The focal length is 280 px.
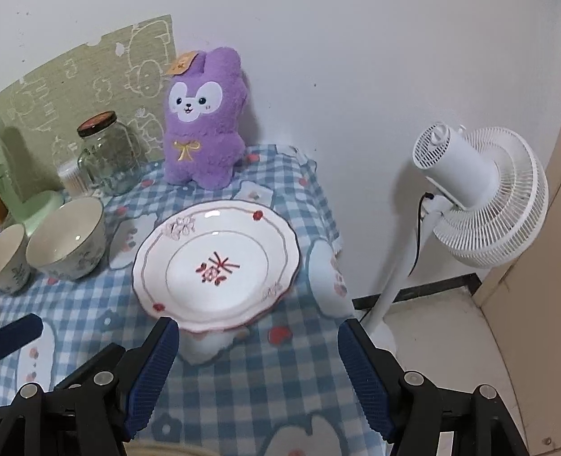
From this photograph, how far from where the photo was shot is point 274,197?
37.0 cm

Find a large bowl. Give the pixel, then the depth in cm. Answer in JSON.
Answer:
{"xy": [67, 244], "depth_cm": 30.2}

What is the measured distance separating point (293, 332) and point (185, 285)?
0.126 meters

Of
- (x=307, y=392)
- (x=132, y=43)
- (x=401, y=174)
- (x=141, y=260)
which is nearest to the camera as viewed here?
(x=307, y=392)

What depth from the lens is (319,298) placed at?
26.8cm

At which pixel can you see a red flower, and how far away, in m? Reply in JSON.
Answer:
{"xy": [215, 266], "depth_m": 0.298}

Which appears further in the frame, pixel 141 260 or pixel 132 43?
pixel 132 43

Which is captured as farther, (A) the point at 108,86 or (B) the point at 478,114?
(B) the point at 478,114

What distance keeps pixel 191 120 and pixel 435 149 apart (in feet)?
1.250

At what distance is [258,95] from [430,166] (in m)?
0.313

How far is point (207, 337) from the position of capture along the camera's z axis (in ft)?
0.789

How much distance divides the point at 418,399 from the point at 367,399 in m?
0.021

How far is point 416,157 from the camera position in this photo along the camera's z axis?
0.437m

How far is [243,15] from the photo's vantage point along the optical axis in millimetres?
347

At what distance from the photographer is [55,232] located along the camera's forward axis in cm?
29.2

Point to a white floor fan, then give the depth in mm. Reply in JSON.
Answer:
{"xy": [480, 194], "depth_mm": 394}

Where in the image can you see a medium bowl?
[4,266]

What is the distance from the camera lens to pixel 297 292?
27.5 cm

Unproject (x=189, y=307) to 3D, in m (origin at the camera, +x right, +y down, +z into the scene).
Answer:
(-0.091, 0.080, 0.259)

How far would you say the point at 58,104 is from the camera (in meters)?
0.361

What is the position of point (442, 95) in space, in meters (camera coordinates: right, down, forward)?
(0.352, -0.290, 0.474)
